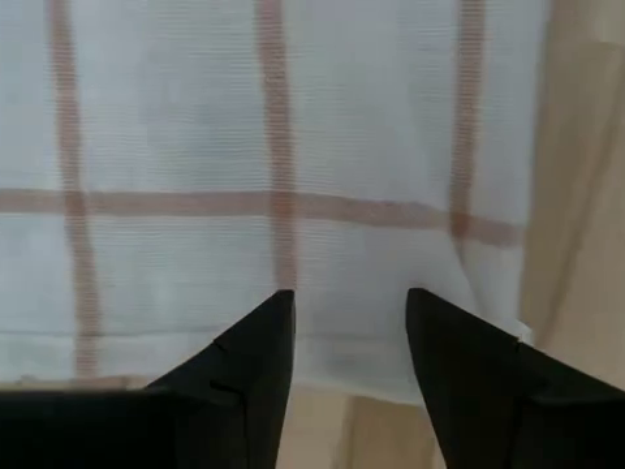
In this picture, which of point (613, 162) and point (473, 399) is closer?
point (473, 399)

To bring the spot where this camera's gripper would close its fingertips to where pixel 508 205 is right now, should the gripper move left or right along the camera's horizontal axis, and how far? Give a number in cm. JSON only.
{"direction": "right", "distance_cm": 4.8}

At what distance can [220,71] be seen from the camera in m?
0.12

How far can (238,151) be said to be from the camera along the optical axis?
0.396 feet

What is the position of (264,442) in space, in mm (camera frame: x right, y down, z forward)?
(-8, 35, 71)

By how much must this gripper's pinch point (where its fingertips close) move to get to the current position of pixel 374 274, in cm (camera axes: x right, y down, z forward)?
(0.7, -0.8, 1.7)

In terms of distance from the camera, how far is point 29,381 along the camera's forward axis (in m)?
0.13

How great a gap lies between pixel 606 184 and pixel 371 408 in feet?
0.33

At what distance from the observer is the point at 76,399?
0.113ft

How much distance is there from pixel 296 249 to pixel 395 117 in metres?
0.05

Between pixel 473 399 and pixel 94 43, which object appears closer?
pixel 473 399

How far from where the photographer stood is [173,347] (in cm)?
13.0

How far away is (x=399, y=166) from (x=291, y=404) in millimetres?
83

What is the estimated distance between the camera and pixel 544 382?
61mm

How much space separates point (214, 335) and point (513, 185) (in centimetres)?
10.2

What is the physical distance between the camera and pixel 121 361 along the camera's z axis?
0.13 metres

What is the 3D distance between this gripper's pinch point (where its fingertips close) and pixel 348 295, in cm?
1.9

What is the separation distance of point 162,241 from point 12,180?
0.150ft

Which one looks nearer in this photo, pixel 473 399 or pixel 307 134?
pixel 473 399

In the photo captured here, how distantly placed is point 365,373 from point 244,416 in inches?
3.30

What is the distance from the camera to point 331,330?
13.0 cm

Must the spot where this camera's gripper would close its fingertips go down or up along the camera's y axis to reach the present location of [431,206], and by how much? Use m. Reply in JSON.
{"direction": "up", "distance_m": 0.028}

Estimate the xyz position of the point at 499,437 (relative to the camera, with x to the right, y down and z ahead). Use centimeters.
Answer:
(2.9, 3.1, 6.4)

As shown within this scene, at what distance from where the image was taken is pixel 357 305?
0.13m

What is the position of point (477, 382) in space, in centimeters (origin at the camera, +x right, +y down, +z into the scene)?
(2.8, 2.5, 7.0)
